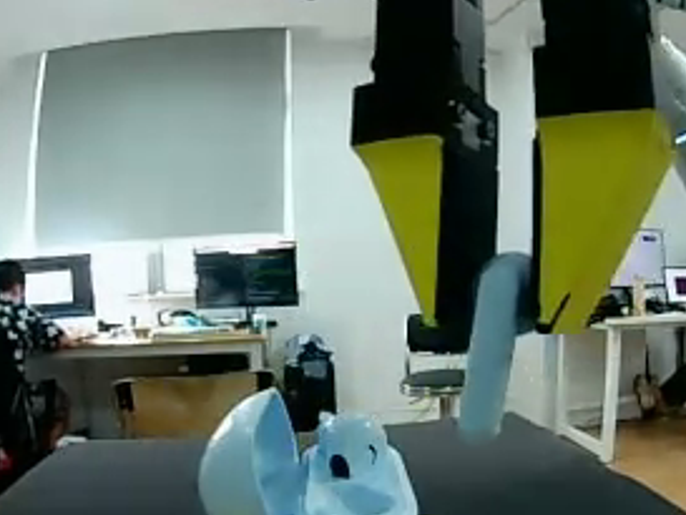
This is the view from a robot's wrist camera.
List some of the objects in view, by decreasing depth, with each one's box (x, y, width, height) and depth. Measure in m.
- gray window blind: [35, 30, 254, 219]; 2.790 m
- computer monitor: [196, 244, 103, 65]; 2.741 m
- computer monitor: [611, 229, 55, 60]; 2.718 m
- computer monitor: [20, 254, 75, 65]; 2.517 m

